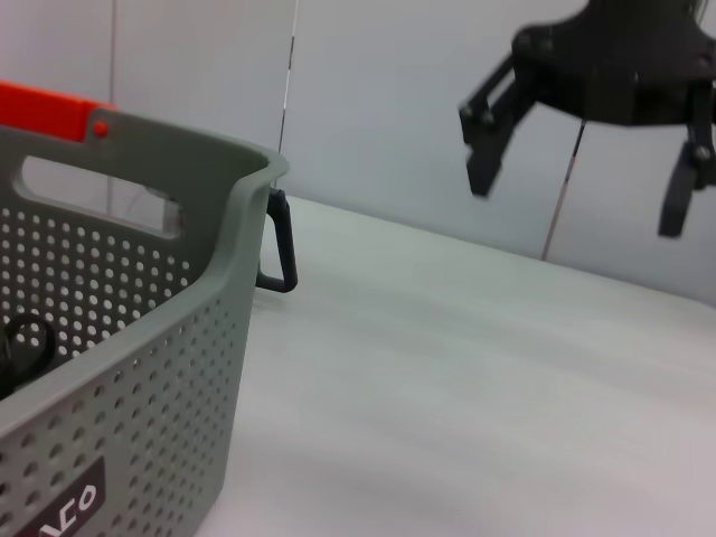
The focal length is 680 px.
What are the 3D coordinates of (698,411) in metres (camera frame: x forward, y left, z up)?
(0.571, -0.289, -0.115)

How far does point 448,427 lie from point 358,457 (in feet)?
0.264

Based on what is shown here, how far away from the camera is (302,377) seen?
51.4cm

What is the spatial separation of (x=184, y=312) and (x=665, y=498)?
0.362m

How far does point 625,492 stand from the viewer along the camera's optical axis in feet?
1.480

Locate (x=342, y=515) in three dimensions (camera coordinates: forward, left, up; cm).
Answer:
(38.8, 0.4, -13.7)

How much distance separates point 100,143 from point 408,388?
0.934 feet

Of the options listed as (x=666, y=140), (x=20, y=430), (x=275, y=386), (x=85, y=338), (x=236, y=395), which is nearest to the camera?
(x=20, y=430)

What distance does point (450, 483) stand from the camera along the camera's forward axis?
0.429m

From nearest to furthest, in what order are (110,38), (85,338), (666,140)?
1. (85,338)
2. (110,38)
3. (666,140)

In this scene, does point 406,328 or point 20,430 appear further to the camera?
point 406,328

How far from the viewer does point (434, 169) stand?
0.902 meters

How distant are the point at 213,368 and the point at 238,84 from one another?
709 millimetres

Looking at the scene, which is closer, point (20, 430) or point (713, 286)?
point (20, 430)

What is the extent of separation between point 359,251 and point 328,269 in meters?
0.081

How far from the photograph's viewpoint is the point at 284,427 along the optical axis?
45.2 centimetres

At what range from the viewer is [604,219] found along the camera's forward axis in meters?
0.857

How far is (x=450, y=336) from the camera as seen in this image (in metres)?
0.626

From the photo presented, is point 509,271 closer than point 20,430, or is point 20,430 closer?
point 20,430

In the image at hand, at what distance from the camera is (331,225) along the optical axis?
34.34 inches

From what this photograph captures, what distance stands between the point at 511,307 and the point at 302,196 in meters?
0.381

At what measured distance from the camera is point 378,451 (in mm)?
446

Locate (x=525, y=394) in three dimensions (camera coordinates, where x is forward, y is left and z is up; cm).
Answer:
(54.9, -14.0, -9.7)
